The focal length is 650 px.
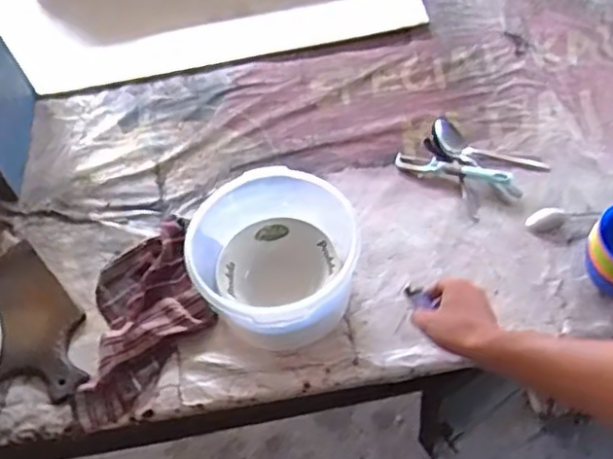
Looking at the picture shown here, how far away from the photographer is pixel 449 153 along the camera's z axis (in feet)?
3.305

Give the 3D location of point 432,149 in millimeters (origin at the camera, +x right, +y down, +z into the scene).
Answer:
(196, -125, 1011)

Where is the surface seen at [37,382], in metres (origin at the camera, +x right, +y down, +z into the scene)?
(-0.355, 0.202, 0.858)

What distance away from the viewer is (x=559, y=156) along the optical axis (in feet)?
3.271

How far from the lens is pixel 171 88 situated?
3.834 feet

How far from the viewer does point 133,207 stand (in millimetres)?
1016

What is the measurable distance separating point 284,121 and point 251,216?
23.0 centimetres

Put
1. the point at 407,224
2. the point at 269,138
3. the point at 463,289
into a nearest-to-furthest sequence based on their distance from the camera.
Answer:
1. the point at 463,289
2. the point at 407,224
3. the point at 269,138

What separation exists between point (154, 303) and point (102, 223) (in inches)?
7.71

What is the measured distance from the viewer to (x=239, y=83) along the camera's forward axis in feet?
3.764

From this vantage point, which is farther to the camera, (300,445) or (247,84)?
(300,445)

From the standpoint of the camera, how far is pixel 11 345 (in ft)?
2.922

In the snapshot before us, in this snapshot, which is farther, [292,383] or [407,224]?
[407,224]

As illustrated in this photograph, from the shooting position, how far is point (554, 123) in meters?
1.034

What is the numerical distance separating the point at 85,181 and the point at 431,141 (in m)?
0.559

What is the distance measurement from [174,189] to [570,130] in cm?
63.3

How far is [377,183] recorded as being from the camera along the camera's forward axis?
100.4 cm

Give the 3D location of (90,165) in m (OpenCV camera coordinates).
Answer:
(-0.357, -0.105, 1.071)

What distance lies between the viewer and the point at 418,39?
115.9 cm

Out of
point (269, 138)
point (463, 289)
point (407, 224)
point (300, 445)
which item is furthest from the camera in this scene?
point (300, 445)

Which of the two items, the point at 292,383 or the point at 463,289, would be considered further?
the point at 292,383

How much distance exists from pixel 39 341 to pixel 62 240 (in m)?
0.170

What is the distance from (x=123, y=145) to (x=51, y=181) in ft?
0.428
